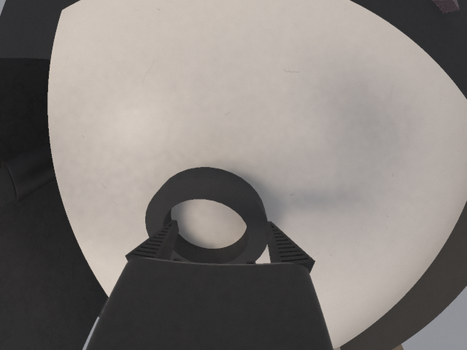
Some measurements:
1. Advance the TCP 0.52 inches along its approach direction: would it remain short of the point at column 242, row 239?
1) No
2) Yes
2)
2. pointing line of jaws within 2 inches of the point at column 243, row 198
1) Yes
2) No
1)
3. How far off is the roll of tape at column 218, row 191 from the hand's fingertips? Round it.
1 inch
